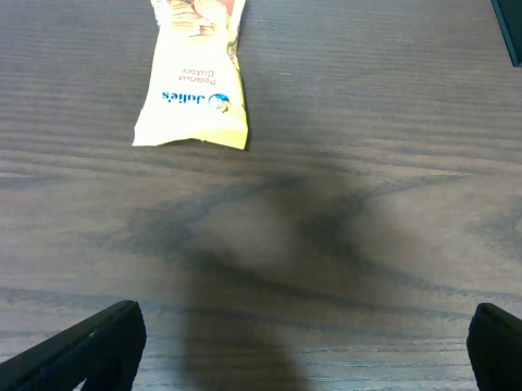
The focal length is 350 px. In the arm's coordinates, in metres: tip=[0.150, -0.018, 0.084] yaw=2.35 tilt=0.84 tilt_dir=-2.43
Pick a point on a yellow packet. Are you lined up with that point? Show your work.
Yellow packet: pixel (194, 109)
Spot straight below the gripper: (288, 328)
Offset right in the image: about -0.059 m
Offset up in the image: about 0.120 m
Image right, in the arm's axes = (cos(yaw), sin(yaw)) = (cos(2.35), sin(2.35)) = (-0.703, 0.711)
Image up, in the arm's axes = (-sin(yaw), cos(yaw)) = (-0.711, -0.703)
Move = offset right * image right + offset up * image up = -0.059 * (-0.703, 0.711) + 0.120 * (-0.711, -0.703) = (-0.044, -0.126) m
New position = tip + move = (0.150, -0.018) + (-0.044, -0.126) = (0.106, -0.144) m
Length of the move = sqrt((-0.044)^2 + (-0.126)^2) = 0.133 m
Lined up (within 0.02 m)? 0.133 >= 0.02, so no
